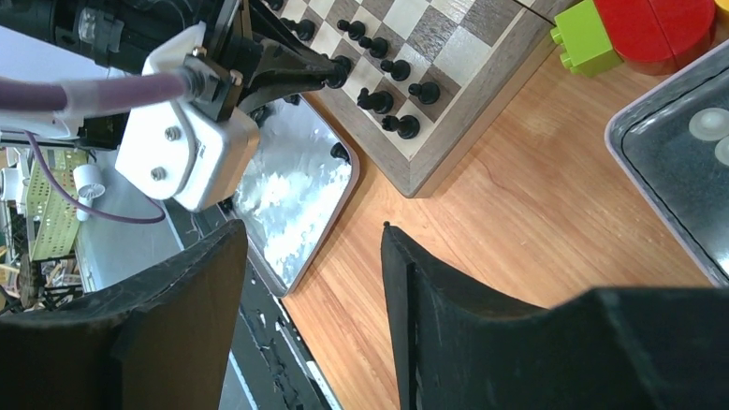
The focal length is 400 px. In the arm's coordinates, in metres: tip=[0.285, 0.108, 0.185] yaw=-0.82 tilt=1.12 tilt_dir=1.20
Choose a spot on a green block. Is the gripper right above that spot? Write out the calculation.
Green block: pixel (590, 58)
Spot straight below the gripper: (491, 221)
Gap right in the image ~ 0.068 m
Gap up in the image ~ 0.087 m
Image right, in the arm's axes = (cos(yaw), sin(yaw)) = (cos(-0.82), sin(-0.82)) = (0.682, -0.731)
Image up, in the arm's axes = (-sin(yaw), cos(yaw)) = (0.731, 0.682)
Move = gap right * image right + gap up * image up = 0.068 * (0.682, -0.731) + 0.087 * (0.731, 0.682) = (0.110, 0.010) m
Target = tip + move = (0.285, 0.108) + (0.110, 0.010) = (0.395, 0.118) m
Distance to move = sqrt(0.110**2 + 0.010**2) = 0.110 m
Lined up (within 0.02 m)? 0.110 >= 0.02, so no
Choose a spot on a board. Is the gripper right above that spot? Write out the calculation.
Board: pixel (465, 28)
Spot straight below the gripper: (491, 221)
Gap right in the image ~ -0.002 m
Gap up in the image ~ 0.127 m
Image right, in the arm's axes = (cos(yaw), sin(yaw)) = (cos(-0.82), sin(-0.82)) = (0.682, -0.731)
Image up, in the arm's axes = (-sin(yaw), cos(yaw)) = (0.731, 0.682)
Move = gap right * image right + gap up * image up = -0.002 * (0.682, -0.731) + 0.127 * (0.731, 0.682) = (0.091, 0.088) m
Target = tip + move = (0.285, 0.108) + (0.091, 0.088) = (0.376, 0.196) m
Distance to move = sqrt(0.091**2 + 0.088**2) = 0.127 m
Lined up (within 0.02 m)? 0.127 >= 0.02, so no
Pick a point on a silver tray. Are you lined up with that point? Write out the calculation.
Silver tray: pixel (298, 184)
Spot straight below the gripper: (491, 221)
Gap right in the image ~ -0.194 m
Gap up in the image ~ 0.034 m
Image right, in the arm's axes = (cos(yaw), sin(yaw)) = (cos(-0.82), sin(-0.82)) = (0.682, -0.731)
Image up, in the arm's axes = (-sin(yaw), cos(yaw)) = (0.731, 0.682)
Move = gap right * image right + gap up * image up = -0.194 * (0.682, -0.731) + 0.034 * (0.731, 0.682) = (-0.107, 0.165) m
Target = tip + move = (0.285, 0.108) + (-0.107, 0.165) = (0.178, 0.273) m
Distance to move = sqrt((-0.107)**2 + 0.165**2) = 0.197 m
Lined up (within 0.02 m)? 0.197 >= 0.02, so no
